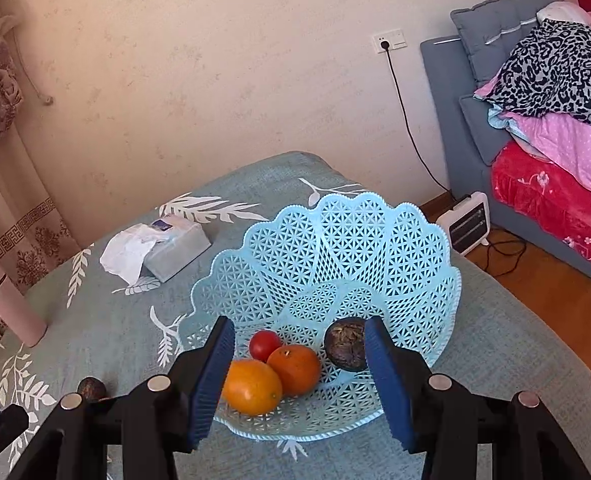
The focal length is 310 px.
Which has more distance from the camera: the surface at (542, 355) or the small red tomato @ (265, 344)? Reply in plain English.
The small red tomato @ (265, 344), it's more distant.
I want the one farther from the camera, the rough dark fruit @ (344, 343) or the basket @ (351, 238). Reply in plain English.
the basket
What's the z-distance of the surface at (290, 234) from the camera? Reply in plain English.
30.2 centimeters from the camera.
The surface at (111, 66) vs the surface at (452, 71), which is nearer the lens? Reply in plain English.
Closer: the surface at (111, 66)
